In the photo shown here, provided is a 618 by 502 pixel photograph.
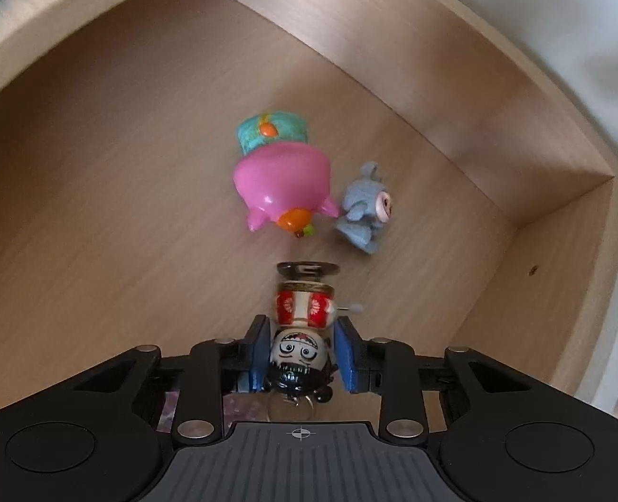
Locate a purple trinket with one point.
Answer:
(231, 406)

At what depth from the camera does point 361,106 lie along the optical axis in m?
0.22

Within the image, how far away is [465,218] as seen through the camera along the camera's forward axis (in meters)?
0.21

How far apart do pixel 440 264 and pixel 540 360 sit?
0.09 meters

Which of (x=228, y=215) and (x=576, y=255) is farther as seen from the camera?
(x=228, y=215)

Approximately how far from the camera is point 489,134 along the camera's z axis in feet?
0.59

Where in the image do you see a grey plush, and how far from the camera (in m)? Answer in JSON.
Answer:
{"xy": [362, 211], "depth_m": 0.178}

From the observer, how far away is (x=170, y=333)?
16.4 cm

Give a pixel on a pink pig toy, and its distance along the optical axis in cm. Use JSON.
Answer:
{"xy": [281, 185], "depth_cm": 16.4}

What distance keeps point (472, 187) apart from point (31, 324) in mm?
282

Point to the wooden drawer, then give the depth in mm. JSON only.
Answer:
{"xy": [536, 154], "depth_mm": 165}

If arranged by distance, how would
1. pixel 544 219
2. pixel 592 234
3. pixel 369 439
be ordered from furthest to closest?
pixel 544 219
pixel 592 234
pixel 369 439

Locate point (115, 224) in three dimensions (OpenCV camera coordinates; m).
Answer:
(-0.104, -0.014, 0.171)

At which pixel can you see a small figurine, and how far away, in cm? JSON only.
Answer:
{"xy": [303, 311], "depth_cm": 13.6}

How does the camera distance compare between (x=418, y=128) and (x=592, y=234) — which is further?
(x=418, y=128)

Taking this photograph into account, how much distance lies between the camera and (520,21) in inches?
5.82

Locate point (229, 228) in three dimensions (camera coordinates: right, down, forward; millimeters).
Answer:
(-41, -12, 181)

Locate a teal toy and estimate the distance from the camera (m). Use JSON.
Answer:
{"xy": [272, 133], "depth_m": 0.177}

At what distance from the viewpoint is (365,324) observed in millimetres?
181

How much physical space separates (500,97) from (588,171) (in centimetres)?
6.5

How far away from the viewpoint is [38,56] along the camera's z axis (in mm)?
77

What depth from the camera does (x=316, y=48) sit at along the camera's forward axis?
0.22 metres

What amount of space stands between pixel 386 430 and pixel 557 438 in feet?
0.12
